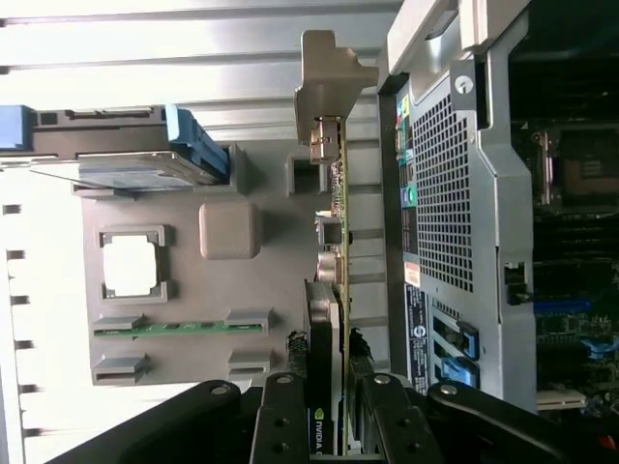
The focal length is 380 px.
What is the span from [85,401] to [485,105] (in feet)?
1.292

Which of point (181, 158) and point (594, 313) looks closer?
point (181, 158)

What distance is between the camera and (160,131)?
0.594 feet

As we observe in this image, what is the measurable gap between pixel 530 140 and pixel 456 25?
17.6 cm

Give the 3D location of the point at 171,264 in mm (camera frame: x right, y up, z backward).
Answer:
(-120, -24, -332)

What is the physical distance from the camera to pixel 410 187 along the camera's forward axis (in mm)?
304

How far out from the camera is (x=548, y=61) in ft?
1.052

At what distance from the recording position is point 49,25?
0.332 m

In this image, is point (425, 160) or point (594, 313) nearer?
point (425, 160)

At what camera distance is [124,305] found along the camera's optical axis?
13.07 inches

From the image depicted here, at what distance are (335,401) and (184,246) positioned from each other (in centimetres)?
23.7

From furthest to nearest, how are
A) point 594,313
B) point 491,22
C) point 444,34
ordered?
point 594,313 > point 444,34 > point 491,22

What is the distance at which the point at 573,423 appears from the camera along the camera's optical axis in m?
0.330

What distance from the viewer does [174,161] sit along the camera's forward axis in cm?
20.2

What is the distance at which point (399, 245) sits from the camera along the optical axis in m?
0.329

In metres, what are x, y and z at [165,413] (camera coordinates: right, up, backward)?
(-0.033, -0.041, -0.087)

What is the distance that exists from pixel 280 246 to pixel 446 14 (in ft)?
0.691

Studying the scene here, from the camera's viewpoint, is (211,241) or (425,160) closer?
(211,241)

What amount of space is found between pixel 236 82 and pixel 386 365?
0.286m

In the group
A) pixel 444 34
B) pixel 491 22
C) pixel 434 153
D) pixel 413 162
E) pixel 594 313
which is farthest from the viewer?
pixel 594 313

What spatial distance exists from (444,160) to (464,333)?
0.340ft

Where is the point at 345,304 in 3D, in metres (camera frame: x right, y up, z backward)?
(0.014, -0.025, -0.139)

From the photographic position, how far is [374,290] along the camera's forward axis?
0.344 m
